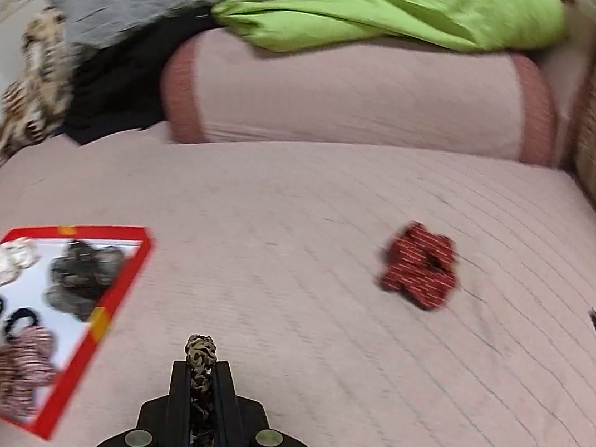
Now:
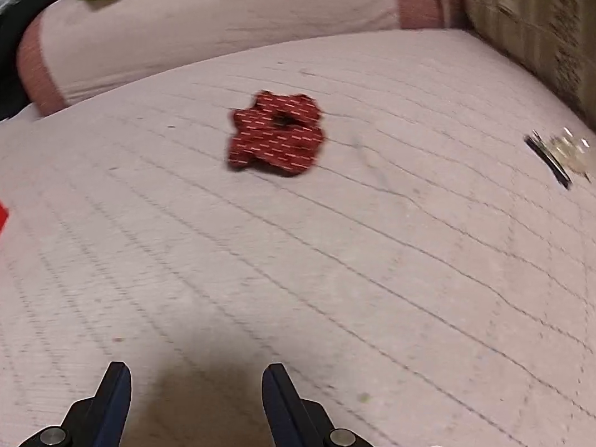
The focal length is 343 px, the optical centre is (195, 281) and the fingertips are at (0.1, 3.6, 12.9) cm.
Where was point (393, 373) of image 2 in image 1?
out of view
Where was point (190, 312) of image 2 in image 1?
[340, 407]
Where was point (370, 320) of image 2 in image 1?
[457, 442]
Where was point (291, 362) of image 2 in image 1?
out of view
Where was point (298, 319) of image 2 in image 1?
[413, 431]
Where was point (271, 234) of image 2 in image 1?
[404, 357]
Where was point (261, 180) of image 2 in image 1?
[402, 306]
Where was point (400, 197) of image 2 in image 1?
[495, 351]
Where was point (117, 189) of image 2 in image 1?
[275, 267]
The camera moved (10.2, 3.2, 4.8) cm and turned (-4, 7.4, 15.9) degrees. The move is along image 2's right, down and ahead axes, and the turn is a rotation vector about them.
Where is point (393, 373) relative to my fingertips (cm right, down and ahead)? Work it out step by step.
In image 1: out of view, so can't triangulate
Estimated depth ≈ 14.2 cm
Right of the camera ≈ 9.6 cm
Down from the camera ≈ 4.5 cm
From the fingertips = (right, down, depth) - fingertips = (9.6, 4.5, 14.2) - (0.1, 3.6, 12.9) = (9.5, 0.9, 1.3) cm
Between the fingers? no
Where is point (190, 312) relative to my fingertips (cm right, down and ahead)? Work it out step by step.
In image 1: (340, 407)
Lens distortion: too large to triangulate
Estimated depth ≈ 20.4 cm
Right of the camera = (x - centre x) * depth / focal length = (190 - 195) * 20.4 / 343 = -0.3 cm
Down from the camera = (y - centre y) * depth / focal length = (312 - 281) * 20.4 / 343 = 1.8 cm
From the fingertips = (right, down, depth) - fingertips = (-0.3, 1.8, 20.4) - (0.1, 3.6, 12.9) = (-0.4, -1.8, 7.5) cm
Between the fingers? no
